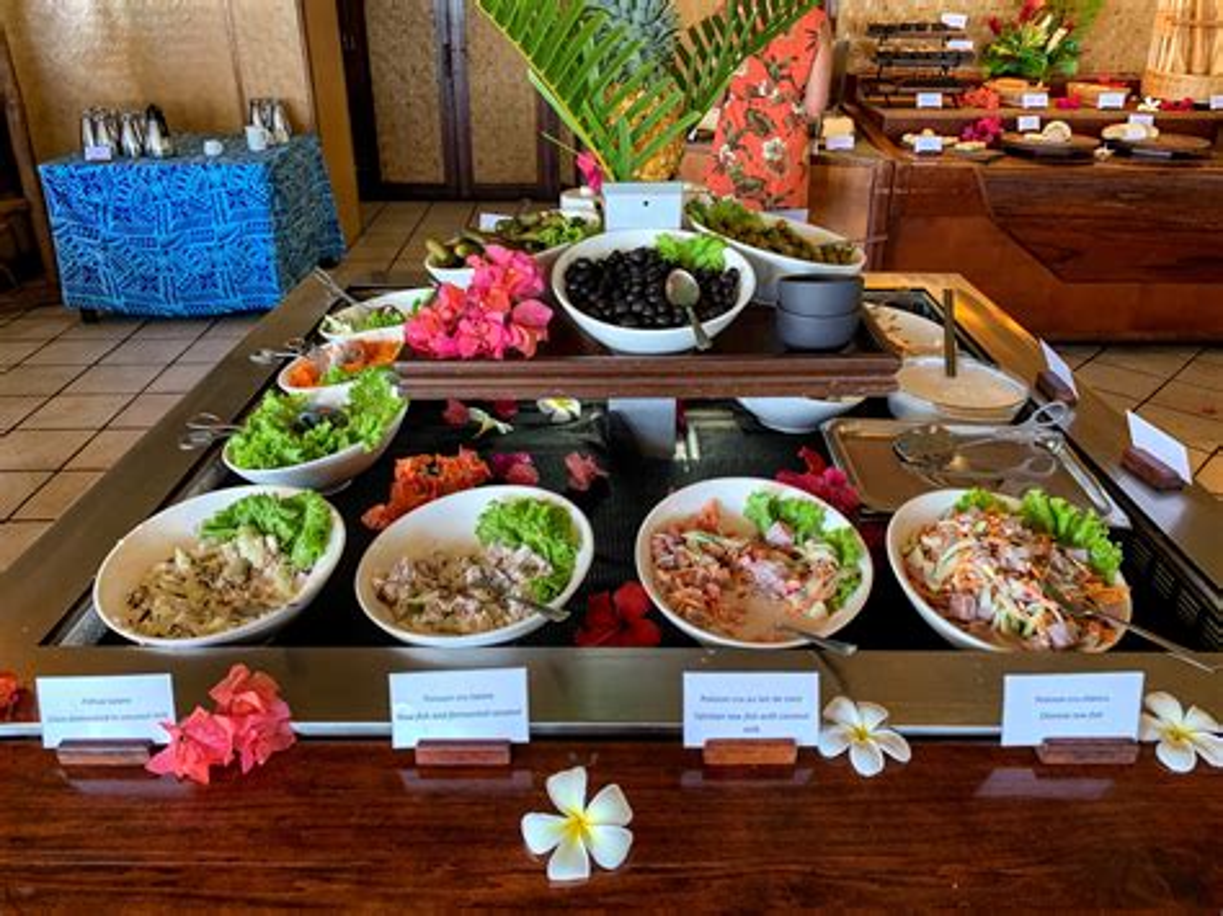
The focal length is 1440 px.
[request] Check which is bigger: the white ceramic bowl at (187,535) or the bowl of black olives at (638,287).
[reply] white ceramic bowl
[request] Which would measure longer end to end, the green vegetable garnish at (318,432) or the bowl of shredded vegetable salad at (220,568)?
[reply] bowl of shredded vegetable salad
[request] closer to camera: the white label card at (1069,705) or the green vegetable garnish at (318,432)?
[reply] white label card
